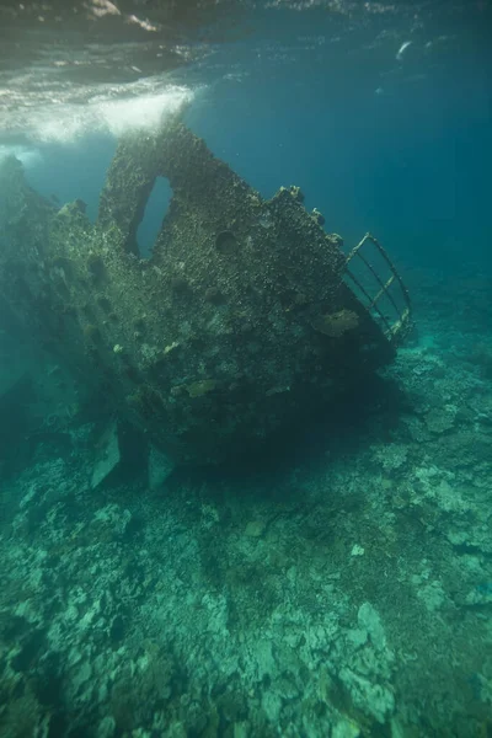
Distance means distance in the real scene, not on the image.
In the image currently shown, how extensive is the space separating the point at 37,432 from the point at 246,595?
818 cm

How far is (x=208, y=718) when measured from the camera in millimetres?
5203

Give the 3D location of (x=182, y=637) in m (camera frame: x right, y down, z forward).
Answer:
(-1.06, 4.49, 6.19)

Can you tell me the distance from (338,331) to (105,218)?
5893 millimetres

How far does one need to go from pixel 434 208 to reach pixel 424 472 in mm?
77567

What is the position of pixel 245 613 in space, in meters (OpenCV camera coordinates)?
(-0.01, 4.20, 6.37)

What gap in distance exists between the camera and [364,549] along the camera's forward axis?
263 inches

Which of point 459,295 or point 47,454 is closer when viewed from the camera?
point 47,454

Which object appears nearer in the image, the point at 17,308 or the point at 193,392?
the point at 193,392

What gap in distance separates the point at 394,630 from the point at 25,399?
1201 centimetres

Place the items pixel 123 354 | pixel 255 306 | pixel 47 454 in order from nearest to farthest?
pixel 255 306 → pixel 123 354 → pixel 47 454

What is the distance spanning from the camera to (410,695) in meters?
5.01

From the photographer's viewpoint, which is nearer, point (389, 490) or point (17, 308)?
point (389, 490)

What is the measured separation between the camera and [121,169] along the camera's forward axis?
27.2 ft

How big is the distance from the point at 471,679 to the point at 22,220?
14266 mm

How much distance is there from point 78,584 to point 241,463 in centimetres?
397

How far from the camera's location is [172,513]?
827cm

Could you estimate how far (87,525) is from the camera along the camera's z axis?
8.37 meters

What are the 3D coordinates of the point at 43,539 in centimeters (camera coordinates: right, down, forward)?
(-451, 379, 825)

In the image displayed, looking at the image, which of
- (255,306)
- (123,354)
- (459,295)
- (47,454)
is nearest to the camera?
(255,306)

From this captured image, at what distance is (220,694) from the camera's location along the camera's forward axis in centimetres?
547

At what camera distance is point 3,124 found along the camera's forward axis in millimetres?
18547

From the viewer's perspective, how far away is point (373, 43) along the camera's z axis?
21.6m
